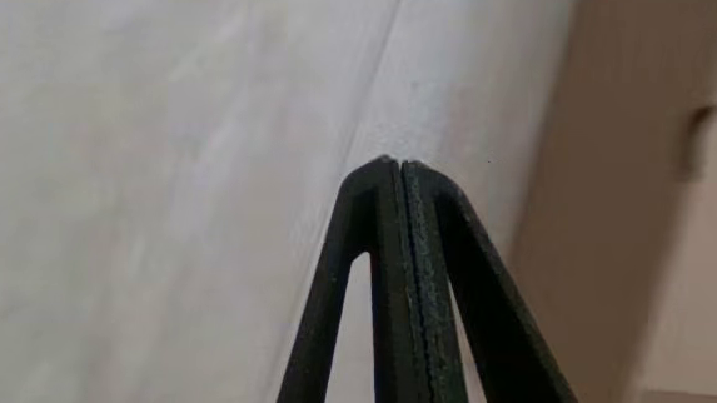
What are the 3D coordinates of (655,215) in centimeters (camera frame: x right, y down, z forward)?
(11.4, 0.6, 31.6)

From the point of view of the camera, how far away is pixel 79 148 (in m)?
0.363

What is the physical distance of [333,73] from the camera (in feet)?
1.255

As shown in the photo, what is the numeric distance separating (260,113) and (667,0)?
0.181 m

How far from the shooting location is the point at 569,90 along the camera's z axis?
393mm

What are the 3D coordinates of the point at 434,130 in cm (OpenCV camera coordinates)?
(3.7, -3.4, 40.1)

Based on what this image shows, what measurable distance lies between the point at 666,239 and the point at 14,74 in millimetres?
278

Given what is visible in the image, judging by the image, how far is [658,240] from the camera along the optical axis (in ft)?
1.022

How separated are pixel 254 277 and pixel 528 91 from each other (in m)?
0.164

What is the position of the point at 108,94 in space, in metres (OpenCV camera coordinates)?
(-0.113, -0.048, 0.360)

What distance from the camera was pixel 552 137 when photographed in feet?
1.318

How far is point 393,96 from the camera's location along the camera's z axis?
392 millimetres

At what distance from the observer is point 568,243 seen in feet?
1.224

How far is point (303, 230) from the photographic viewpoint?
1.302 feet

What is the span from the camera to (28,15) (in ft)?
1.131

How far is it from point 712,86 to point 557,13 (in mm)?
121

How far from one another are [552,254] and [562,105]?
74 millimetres

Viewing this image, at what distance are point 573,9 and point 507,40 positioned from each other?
0.119ft
